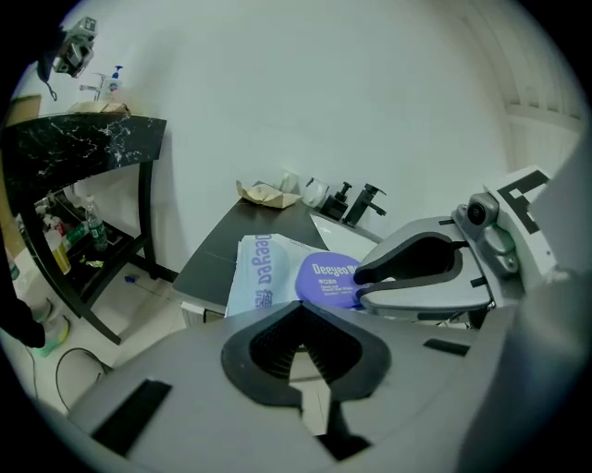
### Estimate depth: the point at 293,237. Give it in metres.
approx. 0.230 m

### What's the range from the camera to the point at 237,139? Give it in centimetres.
approx. 39.1 cm

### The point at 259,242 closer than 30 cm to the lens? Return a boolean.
true

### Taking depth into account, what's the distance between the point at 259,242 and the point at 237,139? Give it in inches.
approx. 17.7 in

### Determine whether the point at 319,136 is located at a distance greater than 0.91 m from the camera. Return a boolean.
false

